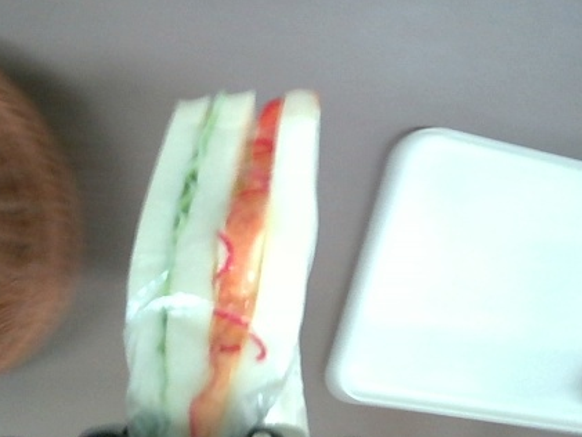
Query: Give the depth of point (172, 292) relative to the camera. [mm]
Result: 127 mm
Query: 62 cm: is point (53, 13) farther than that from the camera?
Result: no
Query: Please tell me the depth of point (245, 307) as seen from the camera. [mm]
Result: 127 mm
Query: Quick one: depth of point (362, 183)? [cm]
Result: 45.2 cm
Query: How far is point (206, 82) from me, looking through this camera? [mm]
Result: 414 mm
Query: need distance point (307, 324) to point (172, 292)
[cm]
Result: 36.9 cm
